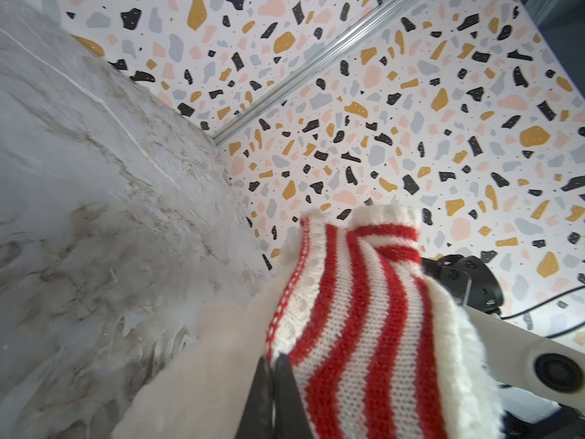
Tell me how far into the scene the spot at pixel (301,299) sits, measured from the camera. Somewhere near 4.3 in.
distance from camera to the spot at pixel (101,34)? About 17.7 in.
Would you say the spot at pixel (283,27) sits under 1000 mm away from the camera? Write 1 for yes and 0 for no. 1
